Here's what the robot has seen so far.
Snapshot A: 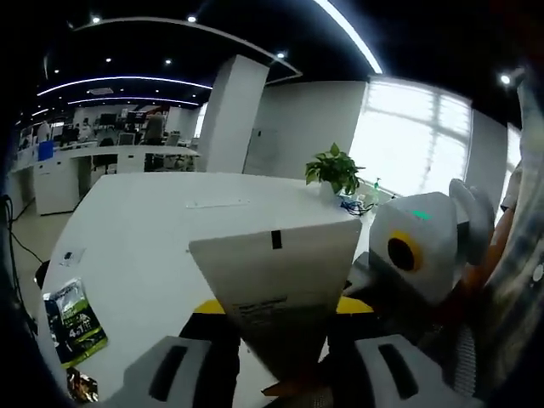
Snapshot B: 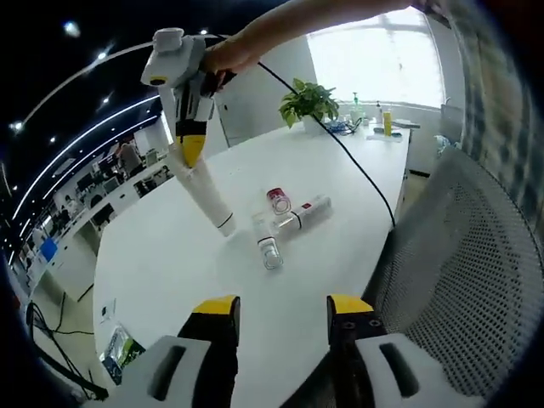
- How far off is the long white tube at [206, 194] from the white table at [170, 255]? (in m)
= 0.20
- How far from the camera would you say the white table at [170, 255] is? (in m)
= 0.34
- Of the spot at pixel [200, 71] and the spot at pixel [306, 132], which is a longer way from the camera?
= spot at pixel [306, 132]
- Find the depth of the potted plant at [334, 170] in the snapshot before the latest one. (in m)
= 1.08
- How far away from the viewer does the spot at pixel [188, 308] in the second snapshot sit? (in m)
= 0.22
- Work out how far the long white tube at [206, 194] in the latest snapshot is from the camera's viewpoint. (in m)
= 0.26
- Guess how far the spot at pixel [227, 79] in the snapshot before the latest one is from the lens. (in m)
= 2.10
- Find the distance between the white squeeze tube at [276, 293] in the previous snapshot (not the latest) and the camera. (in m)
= 0.07
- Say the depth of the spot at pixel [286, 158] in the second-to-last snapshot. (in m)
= 3.21
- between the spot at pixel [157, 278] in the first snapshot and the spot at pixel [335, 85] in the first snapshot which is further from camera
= spot at pixel [335, 85] in the first snapshot
